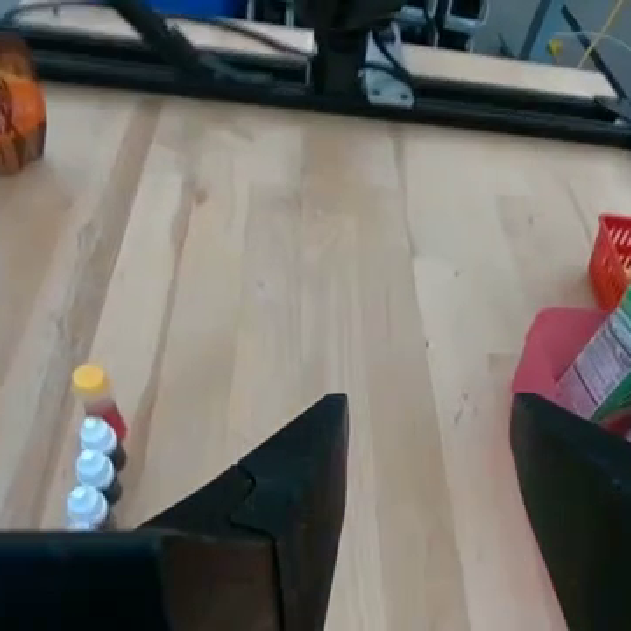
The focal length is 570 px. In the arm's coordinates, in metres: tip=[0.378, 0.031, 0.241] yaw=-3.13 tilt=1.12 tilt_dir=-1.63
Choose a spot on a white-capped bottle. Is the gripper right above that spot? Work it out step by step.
White-capped bottle: at (95, 435)
Going straight down, the gripper lands: below the picture
Offset right in the picture ~ -0.132 m
Offset up in the picture ~ 0.098 m
Picture right, in the arm's axes = (cos(yaw), sin(yaw)) = (cos(-3.13), sin(-3.13)) = (-1.000, -0.012)
Picture up, in the arm's axes = (-sin(yaw), cos(yaw)) = (0.012, -1.000)
Move = offset right * picture right + offset up * picture up = -0.132 * (-1.000, -0.012) + 0.098 * (0.012, -1.000) = (0.133, -0.096) m
New position = tip + move = (0.378, 0.031) + (0.133, -0.096) = (0.511, -0.065) m
Distance to move = sqrt(0.133**2 + (-0.096)**2) = 0.164 m
Lined up (within 0.02 m)? 0.164 >= 0.02, so no
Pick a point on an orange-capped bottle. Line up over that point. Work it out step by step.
Orange-capped bottle: at (92, 379)
Going straight down, the gripper lands: below the picture
Offset right in the picture ~ -0.135 m
Offset up in the picture ~ 0.117 m
Picture right, in the arm's axes = (cos(yaw), sin(yaw)) = (cos(-3.13), sin(-3.13)) = (-1.000, -0.012)
Picture up, in the arm's axes = (-sin(yaw), cos(yaw)) = (0.012, -1.000)
Move = offset right * picture right + offset up * picture up = -0.135 * (-1.000, -0.012) + 0.117 * (0.012, -1.000) = (0.136, -0.115) m
New position = tip + move = (0.378, 0.031) + (0.136, -0.115) = (0.514, -0.084) m
Distance to move = sqrt(0.136**2 + (-0.115)**2) = 0.178 m
Lined up before moving (within 0.02 m)? 0.178 >= 0.02, so no
